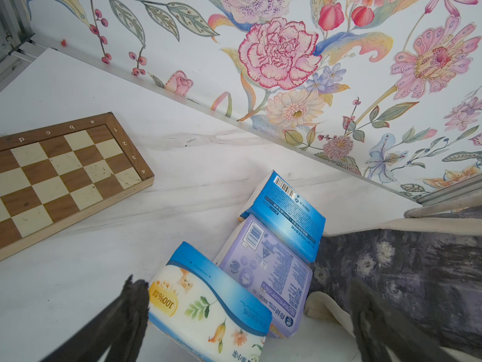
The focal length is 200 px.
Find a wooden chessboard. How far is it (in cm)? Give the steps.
Position in the image: (42, 177)
Endpoints: (12, 134), (60, 230)
Apparent size = √((60 - 12)² + (230 - 134)²) = 107 px
True size ≈ 12.2 cm
Distance from the camera = focal length · true size / apparent size = 200 · 12.2 / 107 = 22.8 cm
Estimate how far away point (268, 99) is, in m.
0.47
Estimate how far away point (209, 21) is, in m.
0.35
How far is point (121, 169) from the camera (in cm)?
28.4
